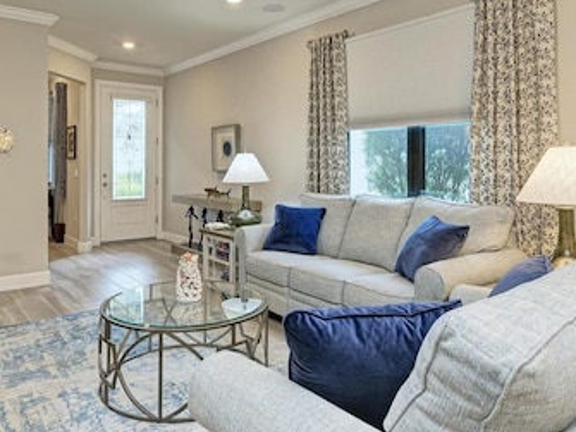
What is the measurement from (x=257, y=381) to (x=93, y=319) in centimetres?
316

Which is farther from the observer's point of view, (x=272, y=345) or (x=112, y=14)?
(x=112, y=14)

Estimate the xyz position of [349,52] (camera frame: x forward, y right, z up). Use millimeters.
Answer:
(4489, 569, 1522)

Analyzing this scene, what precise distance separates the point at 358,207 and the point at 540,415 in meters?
3.20

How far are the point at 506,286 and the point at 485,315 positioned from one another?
92 cm

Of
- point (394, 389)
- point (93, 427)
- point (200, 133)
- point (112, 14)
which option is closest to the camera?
point (394, 389)

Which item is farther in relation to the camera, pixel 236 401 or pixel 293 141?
pixel 293 141

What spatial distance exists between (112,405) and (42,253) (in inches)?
120

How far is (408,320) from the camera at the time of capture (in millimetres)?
1296

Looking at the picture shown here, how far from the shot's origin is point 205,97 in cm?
677

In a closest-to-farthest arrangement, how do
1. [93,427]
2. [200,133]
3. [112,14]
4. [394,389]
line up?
1. [394,389]
2. [93,427]
3. [112,14]
4. [200,133]

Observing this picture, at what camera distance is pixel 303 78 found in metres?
5.09

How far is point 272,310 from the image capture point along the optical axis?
160 inches

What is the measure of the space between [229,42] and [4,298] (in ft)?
12.2

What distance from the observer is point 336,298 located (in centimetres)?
336

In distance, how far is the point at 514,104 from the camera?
3.29 meters

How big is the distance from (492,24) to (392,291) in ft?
6.40

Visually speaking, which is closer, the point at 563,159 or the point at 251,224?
the point at 563,159

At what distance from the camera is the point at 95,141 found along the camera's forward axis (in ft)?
23.1

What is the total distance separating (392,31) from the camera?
4093 mm

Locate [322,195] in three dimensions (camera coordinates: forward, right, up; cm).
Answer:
(455, 31, 21)

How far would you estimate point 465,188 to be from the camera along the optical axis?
3.86 m

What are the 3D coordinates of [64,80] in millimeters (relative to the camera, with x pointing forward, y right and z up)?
(6985, -3262, 1989)
